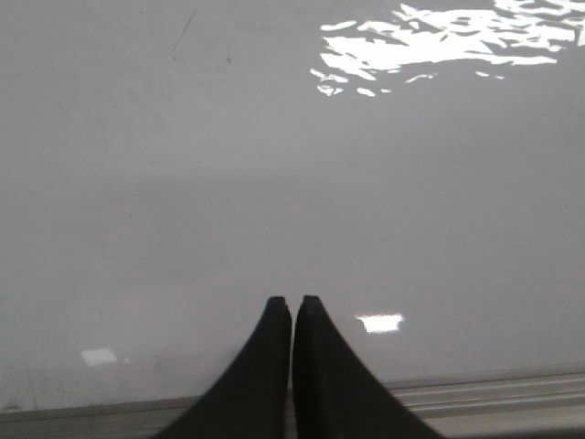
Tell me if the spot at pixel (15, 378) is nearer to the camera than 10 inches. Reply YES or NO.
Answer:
YES
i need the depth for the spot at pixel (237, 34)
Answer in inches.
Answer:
Approximately 7 inches
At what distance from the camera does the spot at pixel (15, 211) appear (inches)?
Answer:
Approximately 6 inches
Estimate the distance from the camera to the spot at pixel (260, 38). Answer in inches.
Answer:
Approximately 7 inches
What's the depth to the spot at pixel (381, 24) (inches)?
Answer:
Approximately 7 inches
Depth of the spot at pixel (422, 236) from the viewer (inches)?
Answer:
Approximately 6 inches
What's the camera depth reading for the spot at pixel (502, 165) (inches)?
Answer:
Approximately 6 inches
